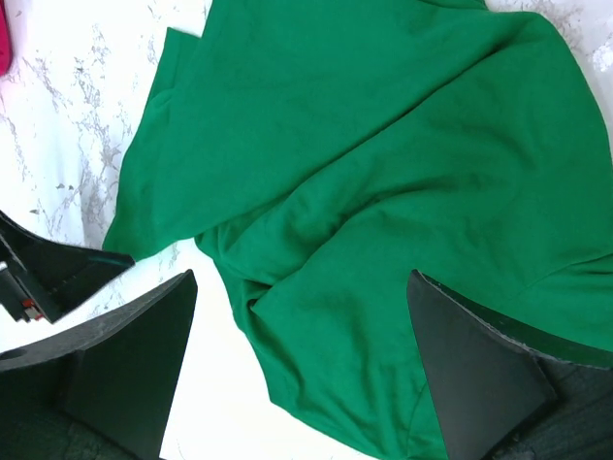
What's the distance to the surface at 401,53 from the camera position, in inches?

It's roughly 9.9 in from the lens.

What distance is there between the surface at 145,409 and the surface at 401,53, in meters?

About 0.248 m apart.

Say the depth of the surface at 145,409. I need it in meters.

Roughly 0.103 m.

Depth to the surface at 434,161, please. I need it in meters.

It's roughly 0.250 m from the lens.

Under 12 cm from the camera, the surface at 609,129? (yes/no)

no

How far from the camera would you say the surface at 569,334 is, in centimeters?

I'd say 23.7 cm.

